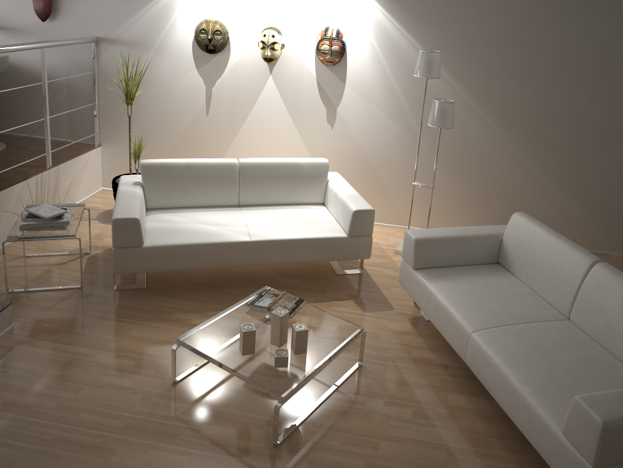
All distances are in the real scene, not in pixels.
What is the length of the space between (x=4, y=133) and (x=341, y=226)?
374 cm

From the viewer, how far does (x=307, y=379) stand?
280 cm

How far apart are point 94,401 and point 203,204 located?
171 centimetres

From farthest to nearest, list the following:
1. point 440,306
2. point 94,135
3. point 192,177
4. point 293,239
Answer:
point 94,135 → point 192,177 → point 293,239 → point 440,306

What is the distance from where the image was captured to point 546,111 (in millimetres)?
4596

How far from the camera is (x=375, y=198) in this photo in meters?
5.16

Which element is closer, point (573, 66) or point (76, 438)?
point (76, 438)

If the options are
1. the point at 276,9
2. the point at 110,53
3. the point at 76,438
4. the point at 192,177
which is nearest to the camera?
the point at 76,438

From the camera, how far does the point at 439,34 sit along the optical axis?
4501mm

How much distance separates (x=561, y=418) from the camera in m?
2.45

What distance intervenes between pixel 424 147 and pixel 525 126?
0.86 m

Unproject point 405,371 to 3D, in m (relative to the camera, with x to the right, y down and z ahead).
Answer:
(0.53, 0.76, 3.30)

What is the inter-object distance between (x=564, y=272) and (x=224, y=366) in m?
1.91

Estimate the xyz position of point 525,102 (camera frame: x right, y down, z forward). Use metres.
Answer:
(1.81, -1.10, 4.60)

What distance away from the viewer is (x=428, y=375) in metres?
3.27

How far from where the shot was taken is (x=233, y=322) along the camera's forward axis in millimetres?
3168

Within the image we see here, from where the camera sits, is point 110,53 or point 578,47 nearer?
point 578,47

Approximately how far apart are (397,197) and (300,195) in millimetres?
1112

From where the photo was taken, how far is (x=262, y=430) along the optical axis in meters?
2.82

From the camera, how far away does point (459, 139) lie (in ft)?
15.8

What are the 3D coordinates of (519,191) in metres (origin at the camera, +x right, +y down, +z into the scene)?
(1.83, -0.37, 4.91)

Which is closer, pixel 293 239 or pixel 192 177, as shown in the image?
pixel 293 239

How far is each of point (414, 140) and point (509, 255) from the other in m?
1.63
